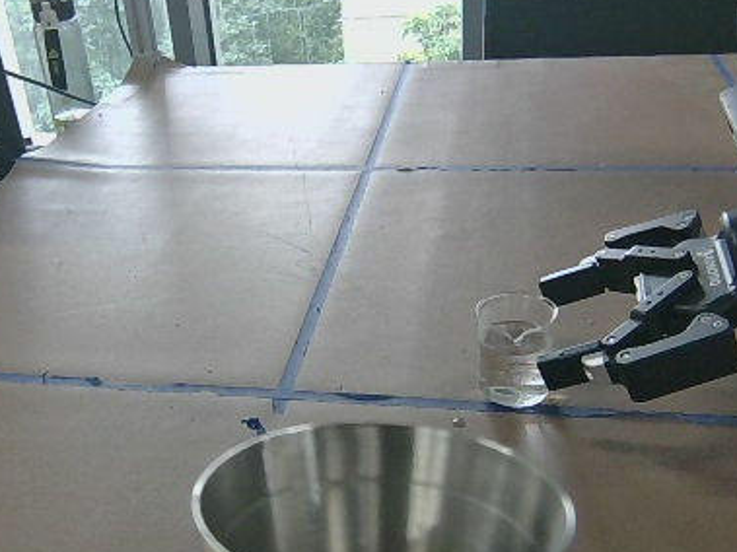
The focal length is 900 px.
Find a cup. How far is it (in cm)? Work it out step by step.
Position in the image: (502, 356)
Opposite edges: (479, 349), (549, 349)
Size in the image = 549 - 479 = 70 px
True size ~ 4.2 cm
Distance from the camera = focal length * true size / size in the image = 900 * 4.2 / 70 = 54.0 cm
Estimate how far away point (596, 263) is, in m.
0.57
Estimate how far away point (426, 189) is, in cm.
87.9
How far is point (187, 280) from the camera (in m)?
0.75
